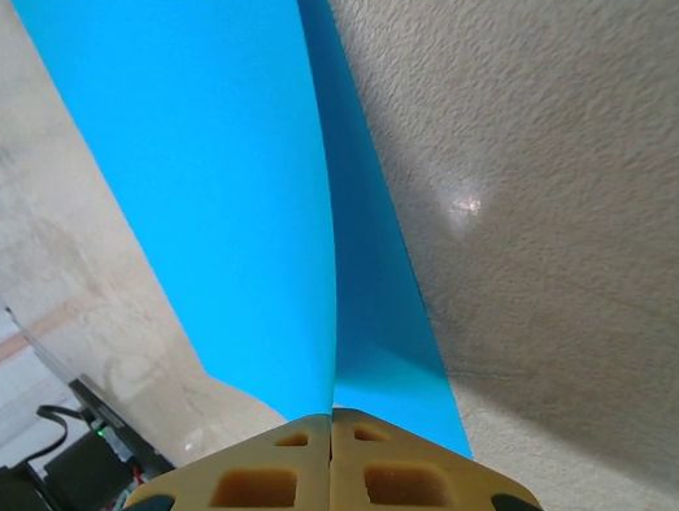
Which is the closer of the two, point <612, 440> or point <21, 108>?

In the comparison between point <612, 440> and point <21, 108>, the closer to the camera is point <612, 440>.

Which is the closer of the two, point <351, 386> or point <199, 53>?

In the comparison between point <351, 386> and point <199, 53>, the closer to the camera is point <199, 53>.

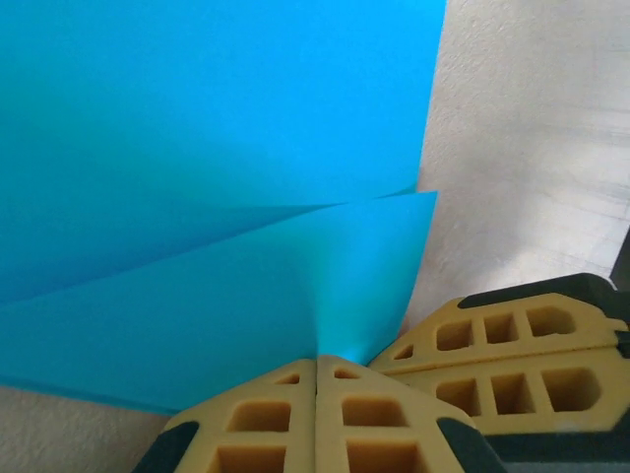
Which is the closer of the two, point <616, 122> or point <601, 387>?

In the comparison between point <616, 122> and point <601, 387>, the closer to the camera is point <601, 387>.

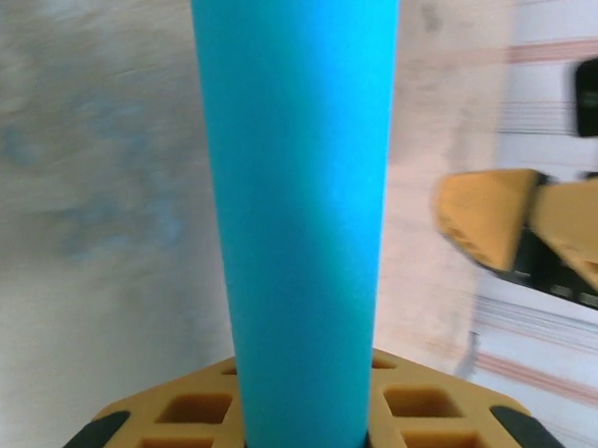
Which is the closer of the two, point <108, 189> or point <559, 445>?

In the comparison between point <108, 189> and point <559, 445>, the closer to the camera is point <559, 445>.

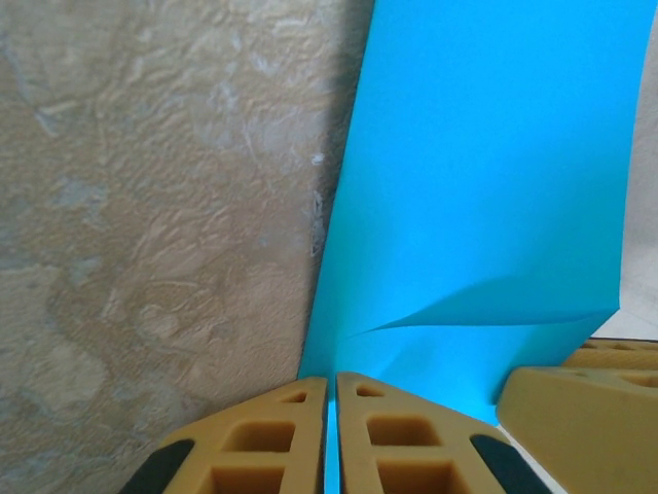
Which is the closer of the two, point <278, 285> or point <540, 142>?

In the comparison between point <278, 285> and point <540, 142>, the closer to the camera is point <278, 285>.

